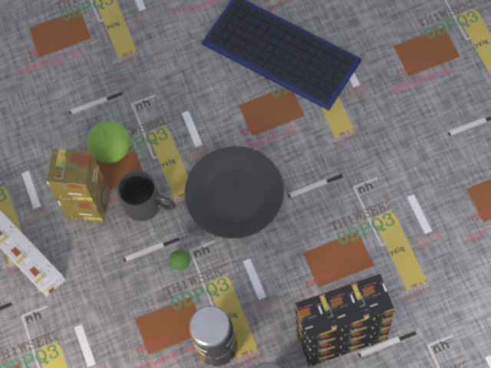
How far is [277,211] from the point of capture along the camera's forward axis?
7.084ft

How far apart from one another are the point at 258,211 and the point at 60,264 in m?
0.39

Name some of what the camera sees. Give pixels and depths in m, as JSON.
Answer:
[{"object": "plate", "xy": [234, 192], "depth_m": 2.202}, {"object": "keyboard", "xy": [282, 52], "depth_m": 2.298}]

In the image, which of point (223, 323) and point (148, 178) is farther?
point (148, 178)

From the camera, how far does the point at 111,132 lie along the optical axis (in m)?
2.19

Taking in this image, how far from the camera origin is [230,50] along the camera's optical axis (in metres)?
2.31

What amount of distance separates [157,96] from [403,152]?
1.653ft

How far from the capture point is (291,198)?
2.19 metres

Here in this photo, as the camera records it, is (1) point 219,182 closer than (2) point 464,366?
No

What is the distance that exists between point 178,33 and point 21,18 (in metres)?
0.33

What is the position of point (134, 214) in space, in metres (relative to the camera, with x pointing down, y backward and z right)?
(0.058, -2.162, -0.211)

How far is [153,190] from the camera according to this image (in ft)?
7.26

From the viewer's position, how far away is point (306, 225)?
2.17 meters

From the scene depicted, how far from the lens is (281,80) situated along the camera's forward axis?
227.7cm

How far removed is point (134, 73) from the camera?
2320 mm

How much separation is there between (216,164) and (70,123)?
313 mm

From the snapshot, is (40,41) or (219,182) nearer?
(219,182)

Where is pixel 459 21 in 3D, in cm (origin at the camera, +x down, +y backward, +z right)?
(-33.1, -232.1, 43.6)
